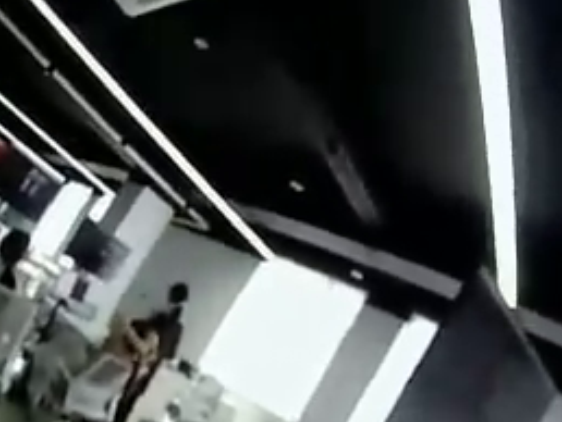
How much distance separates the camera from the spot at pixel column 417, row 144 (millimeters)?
2999mm

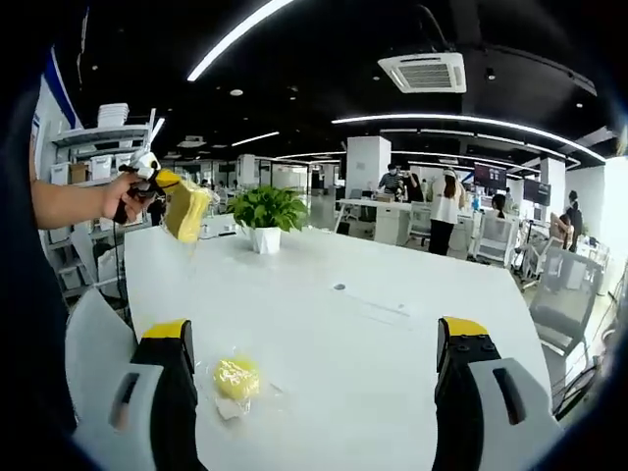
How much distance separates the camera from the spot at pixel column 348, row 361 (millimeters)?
348mm

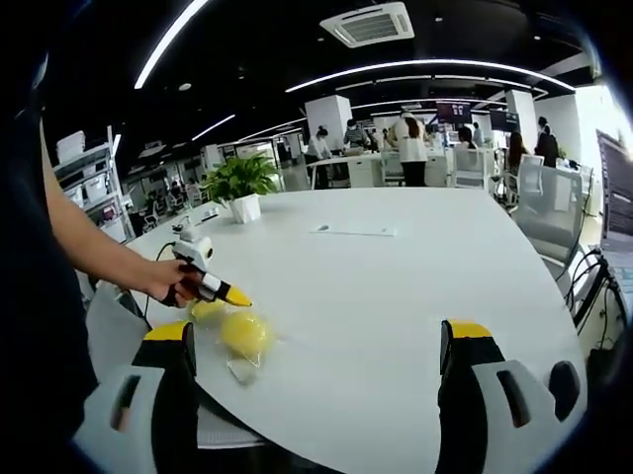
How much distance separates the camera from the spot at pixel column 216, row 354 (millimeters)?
291mm

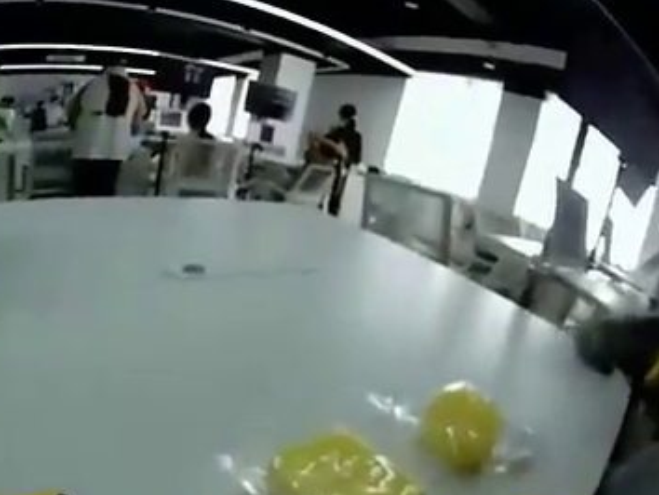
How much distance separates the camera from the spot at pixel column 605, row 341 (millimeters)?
657mm

